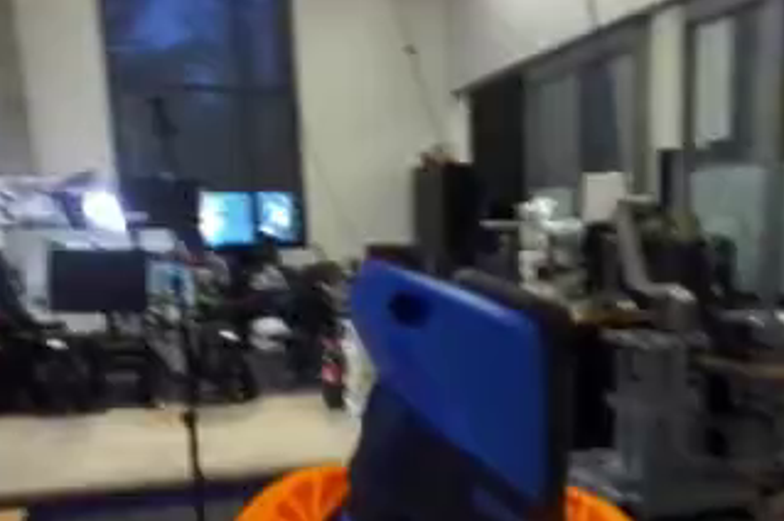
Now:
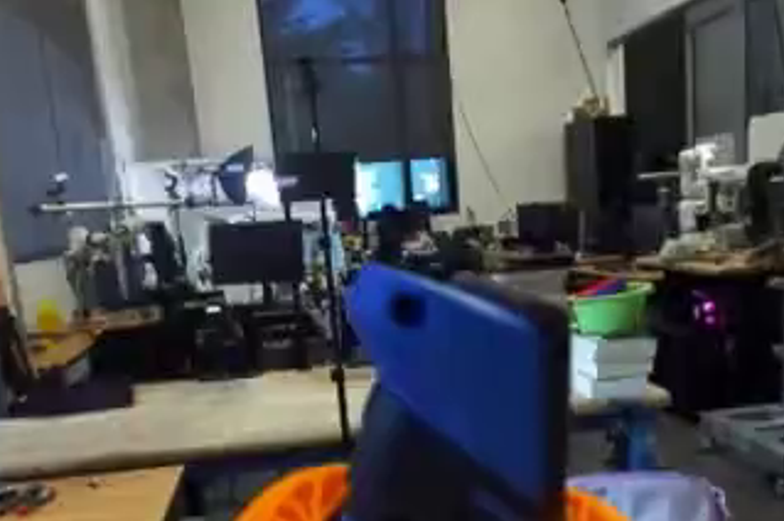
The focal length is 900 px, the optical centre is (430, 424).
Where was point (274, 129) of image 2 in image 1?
[116, 151]
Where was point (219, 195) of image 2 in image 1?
[58, 218]
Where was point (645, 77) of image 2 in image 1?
[488, 128]
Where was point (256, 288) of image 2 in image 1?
[98, 318]
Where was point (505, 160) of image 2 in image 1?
[353, 199]
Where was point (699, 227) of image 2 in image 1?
[538, 277]
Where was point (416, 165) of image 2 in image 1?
[264, 198]
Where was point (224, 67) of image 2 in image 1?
[68, 88]
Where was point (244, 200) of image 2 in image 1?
[84, 224]
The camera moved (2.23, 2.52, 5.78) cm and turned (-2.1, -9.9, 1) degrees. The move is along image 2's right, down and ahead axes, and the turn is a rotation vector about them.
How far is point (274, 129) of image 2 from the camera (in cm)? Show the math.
In image 1: (116, 151)
Lens distortion: small
Without the rotation = (116, 151) rotated by (2.1, 9.9, -1) degrees = (275, 131)
Parallax in y = 131 − 129 = 2 px, too small to triangulate
Estimated depth ≈ 603.6 cm
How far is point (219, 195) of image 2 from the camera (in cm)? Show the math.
In image 1: (58, 218)
Lens distortion: small
Without the rotation = (58, 218) rotated by (2.1, 9.9, -1) degrees = (224, 200)
Parallax in x = 224 − 219 = 5 px, too small to triangulate
Estimated depth ≈ 528.7 cm
